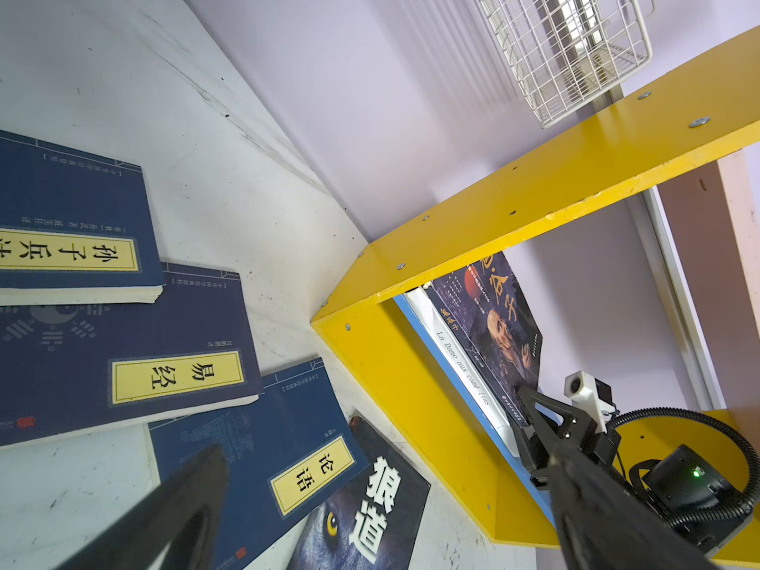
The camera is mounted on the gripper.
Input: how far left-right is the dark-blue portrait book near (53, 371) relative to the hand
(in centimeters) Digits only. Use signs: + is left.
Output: +22.5
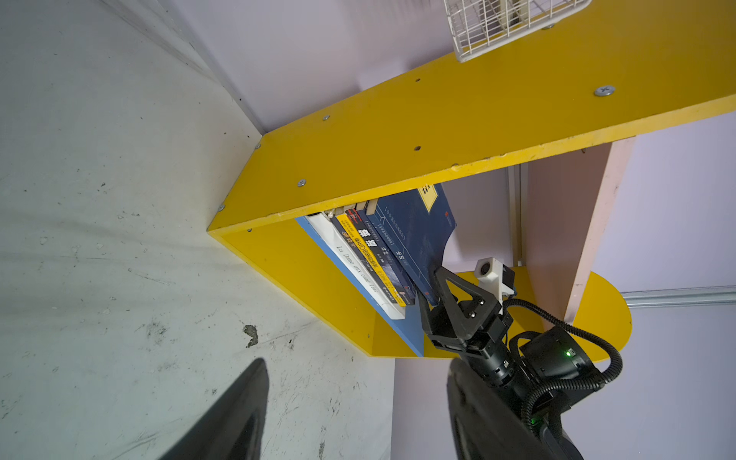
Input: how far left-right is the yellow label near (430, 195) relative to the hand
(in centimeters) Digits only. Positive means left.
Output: -10.1
